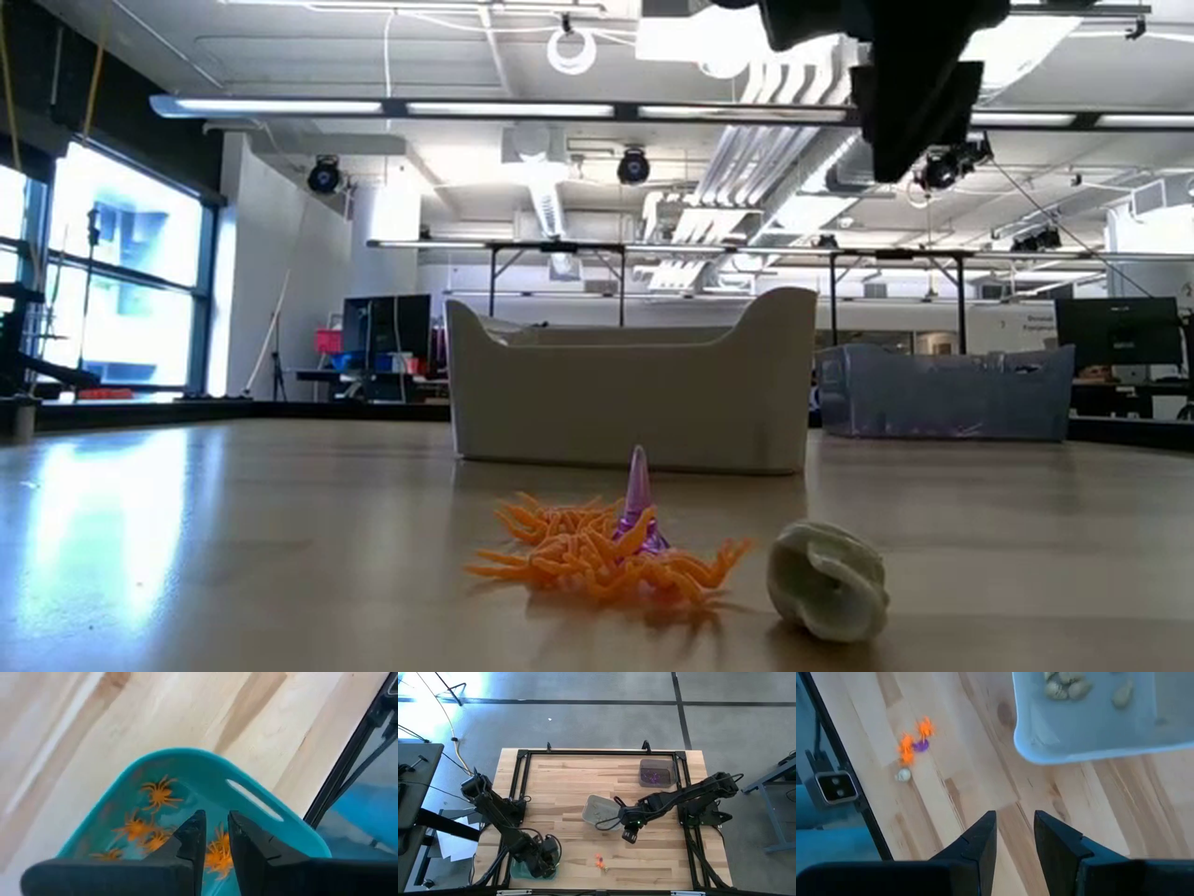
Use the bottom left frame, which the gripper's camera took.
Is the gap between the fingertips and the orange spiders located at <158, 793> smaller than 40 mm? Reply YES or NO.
NO
